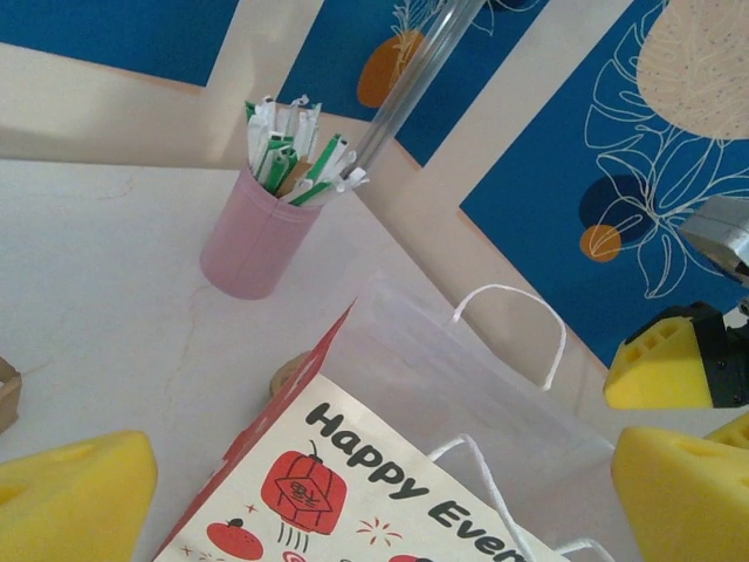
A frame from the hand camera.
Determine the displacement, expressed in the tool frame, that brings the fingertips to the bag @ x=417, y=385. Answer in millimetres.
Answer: right by 27mm; down by 141mm; forward by 198mm
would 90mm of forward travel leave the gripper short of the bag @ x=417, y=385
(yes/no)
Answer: yes
